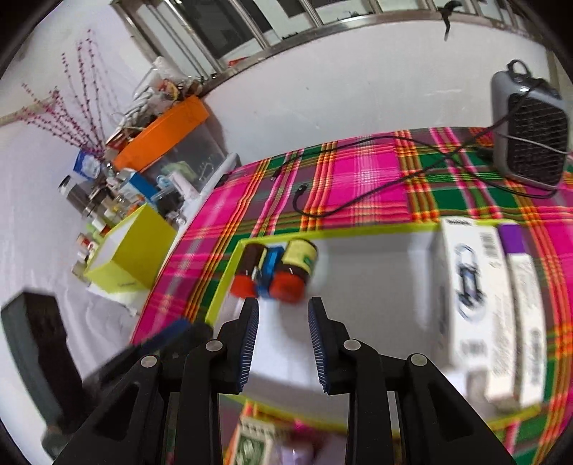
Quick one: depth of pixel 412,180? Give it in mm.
about 228 mm
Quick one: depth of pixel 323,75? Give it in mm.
about 391 mm
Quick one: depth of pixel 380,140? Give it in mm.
about 308 mm
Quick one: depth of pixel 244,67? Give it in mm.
about 405 mm
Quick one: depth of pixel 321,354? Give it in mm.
about 79 mm
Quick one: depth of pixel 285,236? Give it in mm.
about 217 mm
